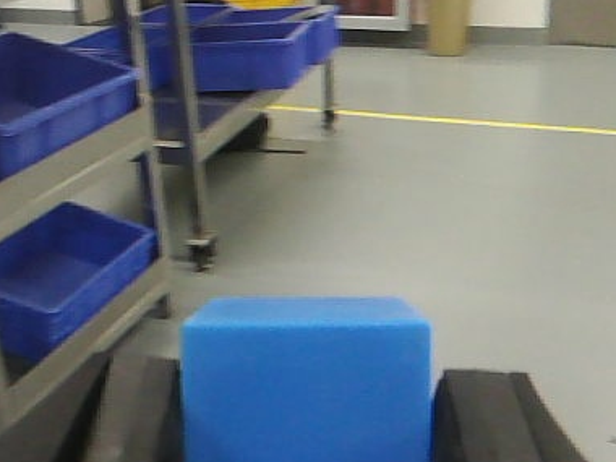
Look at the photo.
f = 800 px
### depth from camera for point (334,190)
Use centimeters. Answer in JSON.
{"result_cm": 290.7}

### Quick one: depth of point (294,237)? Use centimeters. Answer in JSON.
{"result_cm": 257.1}

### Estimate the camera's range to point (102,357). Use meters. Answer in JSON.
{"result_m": 0.111}

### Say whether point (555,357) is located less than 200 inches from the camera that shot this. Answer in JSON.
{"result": true}

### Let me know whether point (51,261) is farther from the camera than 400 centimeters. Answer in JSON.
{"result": false}

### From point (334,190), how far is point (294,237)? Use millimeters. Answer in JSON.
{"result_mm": 401}

